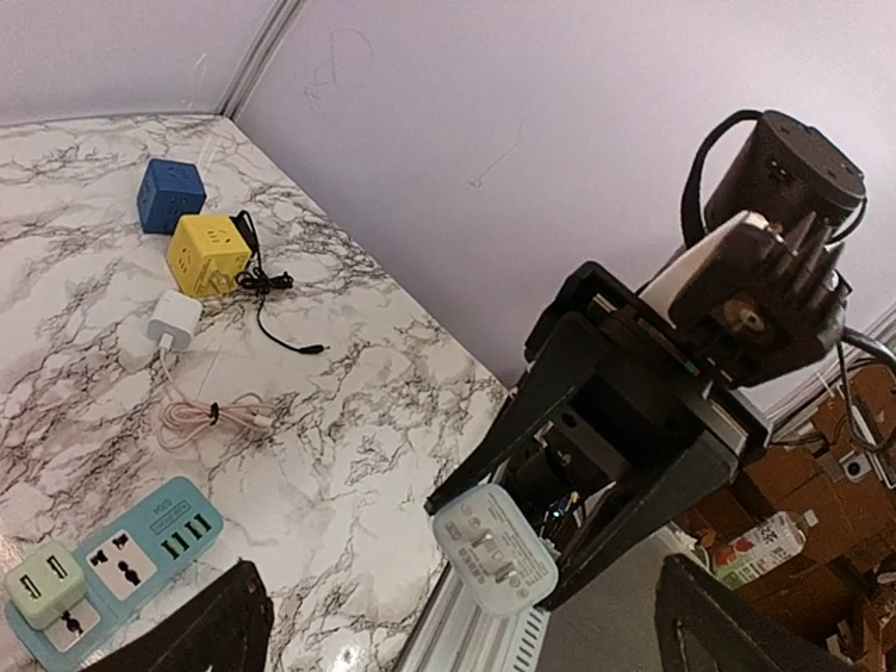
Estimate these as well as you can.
Question: Position of the plug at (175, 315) w.r.t. the fingertips, camera axes x right, y down, z forward, in centimetres.
Answer: [-24.2, -7.8, 26.3]

